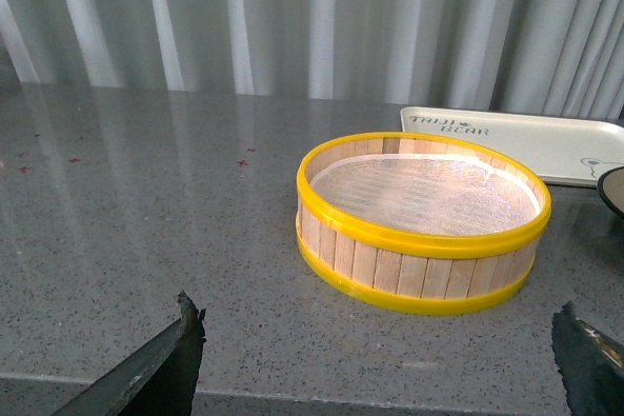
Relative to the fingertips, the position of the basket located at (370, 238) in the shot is higher.
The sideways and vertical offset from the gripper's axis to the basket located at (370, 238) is 1.5 centimetres right and 7.5 centimetres down.
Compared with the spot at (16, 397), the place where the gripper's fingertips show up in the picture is higher.
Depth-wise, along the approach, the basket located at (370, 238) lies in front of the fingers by 17.4 centimetres.
